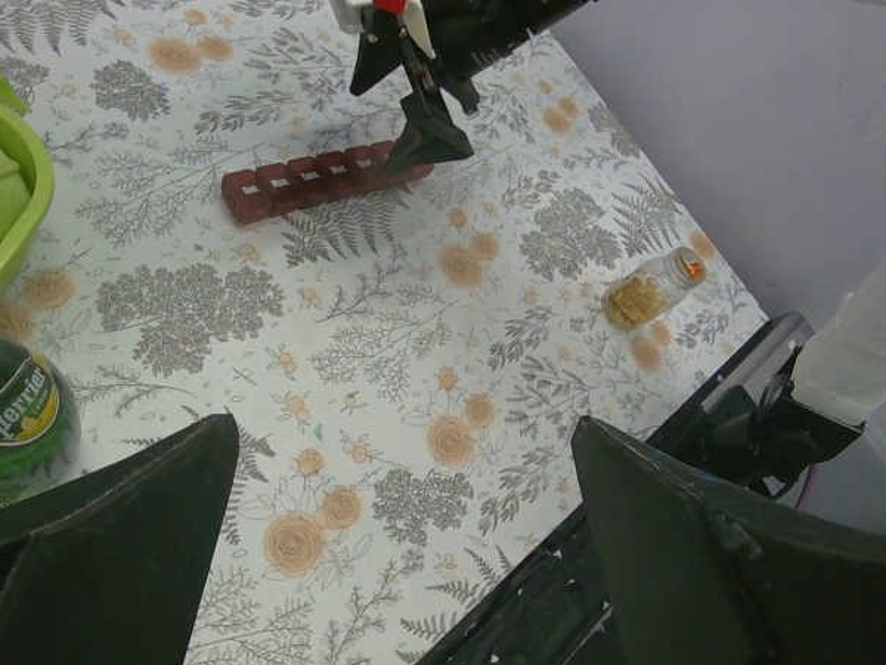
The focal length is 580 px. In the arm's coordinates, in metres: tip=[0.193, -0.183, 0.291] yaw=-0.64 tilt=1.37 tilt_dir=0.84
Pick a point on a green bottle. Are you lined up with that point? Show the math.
Green bottle: pixel (14, 413)
Spot straight below the gripper: (232, 563)
Error right in the image ≈ -0.117 m
Error up in the image ≈ 0.039 m
Image right, in the arm's axes = (cos(yaw), sin(yaw)) = (cos(-0.64), sin(-0.64)) = (0.802, -0.597)
Image up, in the arm's axes = (-sin(yaw), cos(yaw)) = (0.597, 0.802)
Move = error right × image right + error up × image up = -0.117 × (0.802, -0.597) + 0.039 × (0.597, 0.802) = (-0.071, 0.101) m
New position = tip + move = (0.193, -0.183) + (-0.071, 0.101) = (0.122, -0.082) m
Length of the move = √((-0.071)² + 0.101²) = 0.123 m
Lined up (within 0.02 m)? 0.123 ≥ 0.02, so no
